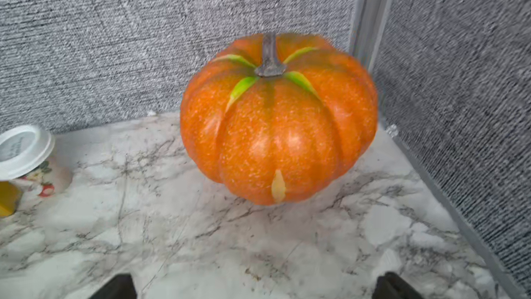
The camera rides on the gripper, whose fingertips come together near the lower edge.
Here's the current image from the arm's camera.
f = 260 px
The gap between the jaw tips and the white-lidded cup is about 34 cm.
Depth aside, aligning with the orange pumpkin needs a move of 2 cm to the right and 1 cm up.
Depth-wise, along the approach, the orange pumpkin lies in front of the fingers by 15 cm.
